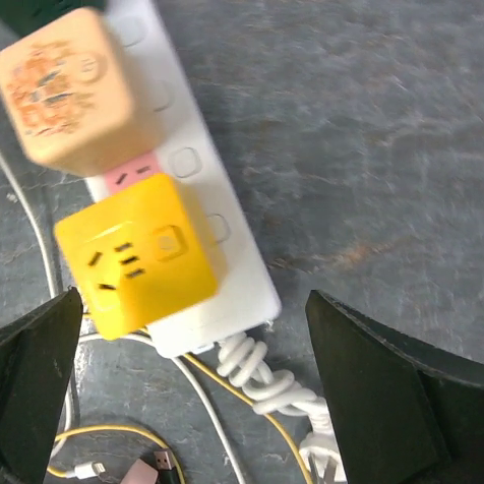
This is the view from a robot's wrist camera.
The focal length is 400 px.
Q: To bring the yellow cube @ (141, 249) to the middle of the view, should the viewport pan right or left?
A: left
Q: If I poke the left side of the power strip, as seen in the image, does it move closer to the yellow cube @ (141, 249)?
A: no
Q: Which appears later when sweeping across the photo from right to left, the beige cube @ (69, 85) or the power strip?
A: the beige cube
Q: If a banner gradually covered the image from the bottom up, which of the power strip or the beige cube @ (69, 85) would be hidden first?
A: the power strip
Q: Suppose a sheet of paper hides the photo's right half. Would most of the beige cube @ (69, 85) be hidden?
A: no
